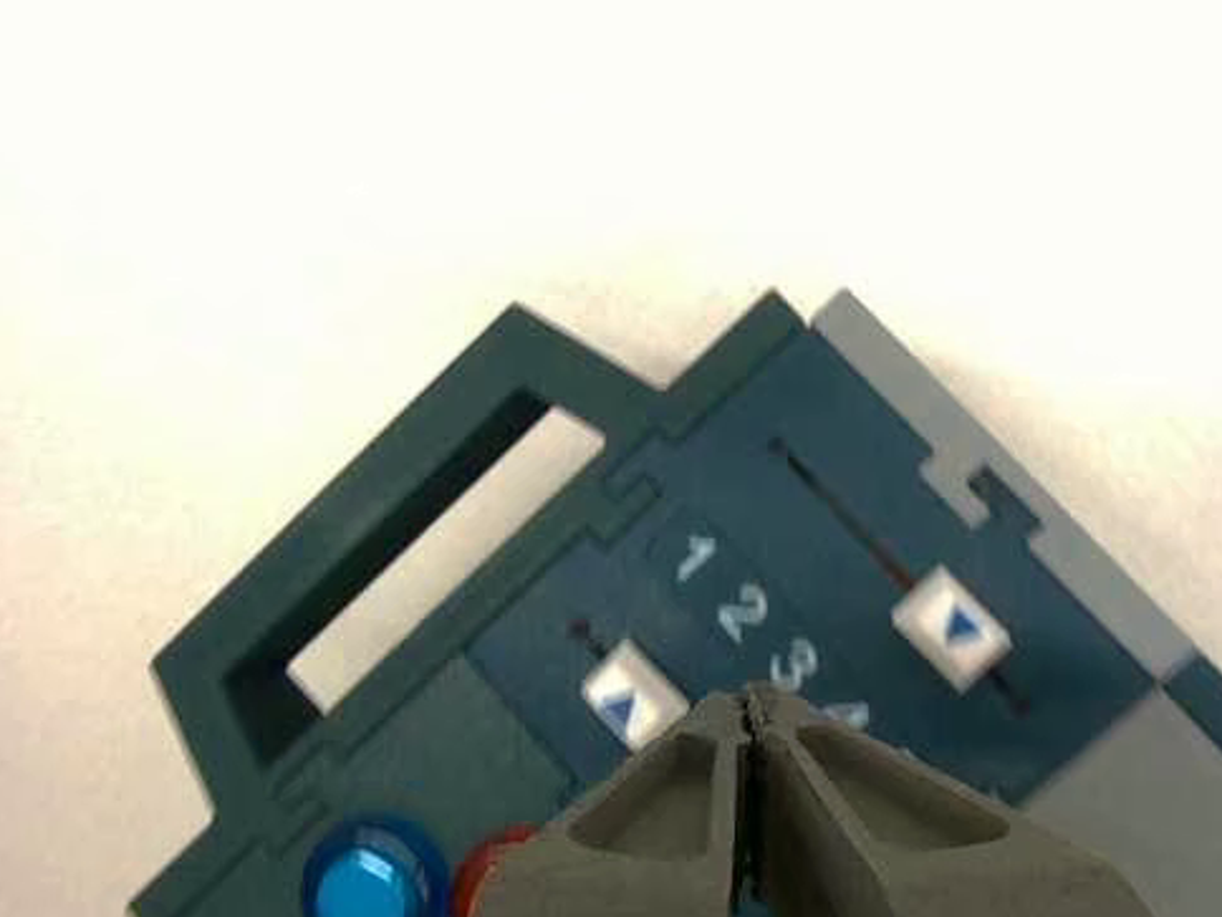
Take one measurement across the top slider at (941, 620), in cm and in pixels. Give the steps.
True span ≈ 2.1 cm
Opposite edges: (913, 592), (990, 669)
Apparent span = √((990 - 913)² + (669 - 592)²) = 109 px
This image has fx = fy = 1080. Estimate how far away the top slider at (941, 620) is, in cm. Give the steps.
Distance from the camera = focal length × true span / apparent span = 1080 × 2.1 / 109 = 20.8 cm
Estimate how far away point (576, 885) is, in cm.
8.1
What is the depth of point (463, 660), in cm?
23.3
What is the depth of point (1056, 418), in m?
0.30
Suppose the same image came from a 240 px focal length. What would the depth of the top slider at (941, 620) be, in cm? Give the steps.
Distance from the camera = focal length × true span / apparent span = 240 × 2.1 / 109 = 4.6 cm
